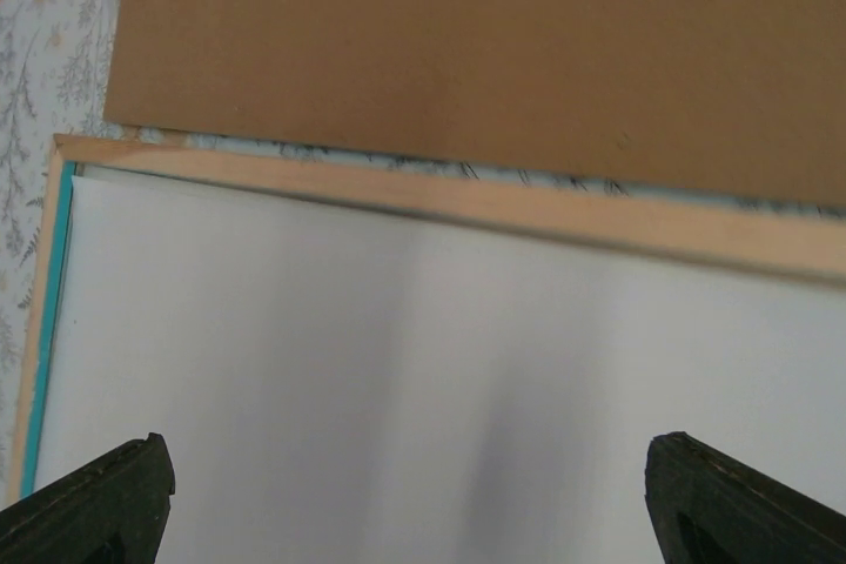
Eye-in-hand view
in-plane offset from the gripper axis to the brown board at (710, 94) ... right by 9.7 cm / up by 5.7 cm
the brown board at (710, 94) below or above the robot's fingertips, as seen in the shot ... above
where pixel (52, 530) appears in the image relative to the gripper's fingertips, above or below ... below
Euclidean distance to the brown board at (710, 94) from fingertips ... 15.1 cm
